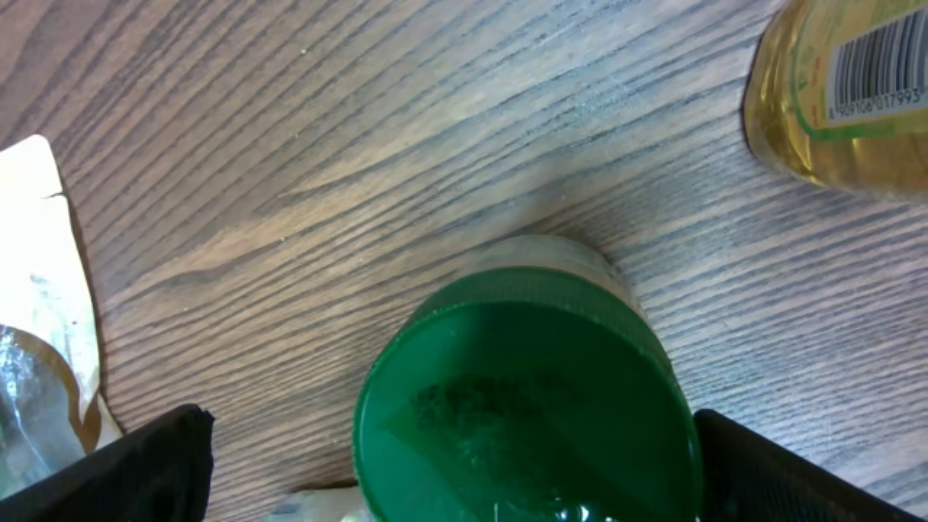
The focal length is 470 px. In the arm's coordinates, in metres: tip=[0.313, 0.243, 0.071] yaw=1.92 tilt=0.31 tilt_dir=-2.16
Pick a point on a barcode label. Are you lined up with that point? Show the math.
Barcode label: at (850, 87)
Spot straight below the gripper: (458, 431)
Offset right in the image ≈ 0.075 m
Offset up in the image ≈ 0.068 m
Image right, in the arm's axes = (cos(yaw), sin(yaw)) = (cos(1.92), sin(1.92)) = (-0.342, 0.940)
Image up, in the arm's axes = (-sin(yaw), cos(yaw)) = (-0.940, -0.342)
Move = offset right × image right + offset up × image up = 0.075 × (-0.342, 0.940) + 0.068 × (-0.940, -0.342) = (-0.090, 0.047) m
Target = tip + move = (0.313, 0.243) + (-0.090, 0.047) = (0.223, 0.290) m
Distance to move = √((-0.090)² + 0.047²) = 0.102 m
Lined up (within 0.02 m)? 0.102 ≥ 0.02, so no
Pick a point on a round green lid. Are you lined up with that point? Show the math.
Round green lid: at (529, 392)
Spot straight below the gripper: (458, 431)
Offset right in the image ≈ 0.014 m
Offset up in the image ≈ 0.013 m
Image right, in the arm's axes = (cos(yaw), sin(yaw)) = (cos(1.92), sin(1.92)) = (-0.342, 0.940)
Image up, in the arm's axes = (-sin(yaw), cos(yaw)) = (-0.940, -0.342)
Move = offset right × image right + offset up × image up = 0.014 × (-0.342, 0.940) + 0.013 × (-0.940, -0.342) = (-0.017, 0.009) m
Target = tip + move = (0.313, 0.243) + (-0.017, 0.009) = (0.296, 0.252) m
Distance to move = √((-0.017)² + 0.009²) = 0.019 m
Lined up (within 0.02 m)? 0.019 < 0.02, so yes
